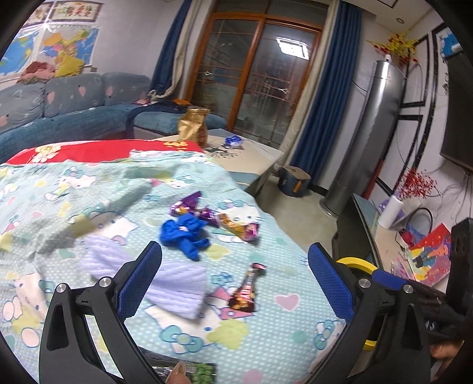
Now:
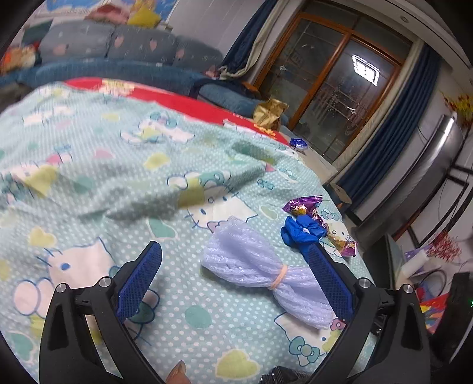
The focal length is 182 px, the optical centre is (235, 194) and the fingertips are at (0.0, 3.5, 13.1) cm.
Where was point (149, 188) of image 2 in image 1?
[54, 229]
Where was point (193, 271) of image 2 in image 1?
[86, 277]
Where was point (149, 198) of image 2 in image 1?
[53, 235]
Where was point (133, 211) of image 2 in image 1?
[48, 246]
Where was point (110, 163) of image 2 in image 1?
[37, 220]
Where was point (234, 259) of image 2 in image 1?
[99, 262]
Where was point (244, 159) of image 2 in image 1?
[133, 182]
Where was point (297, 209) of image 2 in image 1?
[179, 210]
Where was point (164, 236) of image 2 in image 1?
[67, 257]
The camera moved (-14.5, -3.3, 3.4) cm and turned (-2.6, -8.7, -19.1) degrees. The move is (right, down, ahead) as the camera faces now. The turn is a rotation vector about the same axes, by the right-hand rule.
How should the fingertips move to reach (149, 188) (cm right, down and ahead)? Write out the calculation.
In image 1: (54, 229)
Lens distortion: too large to triangulate
Estimated depth ≈ 15.0 cm
Right of the camera ≈ -7.7 cm
Down from the camera ≈ -0.5 cm
From the fingertips = (right, down, depth) − fingertips = (-7.7, -0.5, 15.0) − (0.0, 3.5, 13.1) = (-7.7, -4.0, 1.9) cm
Between the fingers? no
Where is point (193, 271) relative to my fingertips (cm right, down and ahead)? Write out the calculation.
In image 1: (86, 277)
Lens distortion: too large to triangulate
Estimated depth ≈ 14.3 cm
Right of the camera ≈ -3.6 cm
Down from the camera ≈ 6.6 cm
From the fingertips = (right, down, depth) − fingertips = (-3.6, 6.6, 14.3) − (0.0, 3.5, 13.1) = (-3.6, 3.1, 1.2) cm
Between the fingers? no
